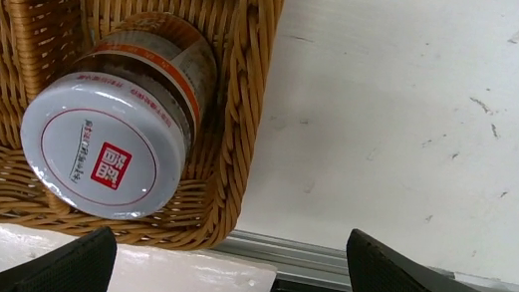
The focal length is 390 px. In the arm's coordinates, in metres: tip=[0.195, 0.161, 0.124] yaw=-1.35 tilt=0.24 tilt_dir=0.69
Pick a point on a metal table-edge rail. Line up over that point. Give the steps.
Metal table-edge rail: at (300, 262)
Spot straight below the gripper: (246, 157)
Gap right in the image: about 0.040 m
Gap up in the image: about -0.146 m
Image right, in the arm's axes = (cos(yaw), sin(yaw)) = (cos(-1.35), sin(-1.35)) = (0.219, -0.976)
Image up, in the arm's axes = (-sin(yaw), cos(yaw)) = (0.976, 0.219)
Move = gap right * image right + gap up * image up = 0.040 * (0.219, -0.976) + (-0.146) * (0.976, 0.219) = (-0.134, -0.071) m
Target = tip + move = (0.195, 0.161) + (-0.134, -0.071) = (0.061, 0.090) m
Distance to move = sqrt((-0.134)^2 + (-0.071)^2) = 0.152 m
Already lined up (within 0.02 m)? 0.152 >= 0.02, so no
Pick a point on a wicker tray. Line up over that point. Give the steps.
Wicker tray: at (21, 10)
Spot straight below the gripper: (246, 157)
Gap right in the image: about -0.094 m
Gap up in the image: about 0.065 m
Image right, in the arm's axes = (cos(yaw), sin(yaw)) = (cos(-1.35), sin(-1.35)) = (0.219, -0.976)
Image up, in the arm's axes = (-sin(yaw), cos(yaw)) = (0.976, 0.219)
Move = gap right * image right + gap up * image up = -0.094 * (0.219, -0.976) + 0.065 * (0.976, 0.219) = (0.043, 0.106) m
Target = tip + move = (0.195, 0.161) + (0.043, 0.106) = (0.238, 0.267) m
Distance to move = sqrt(0.043^2 + 0.106^2) = 0.114 m
Already lined up (within 0.02 m)? 0.114 >= 0.02, so no
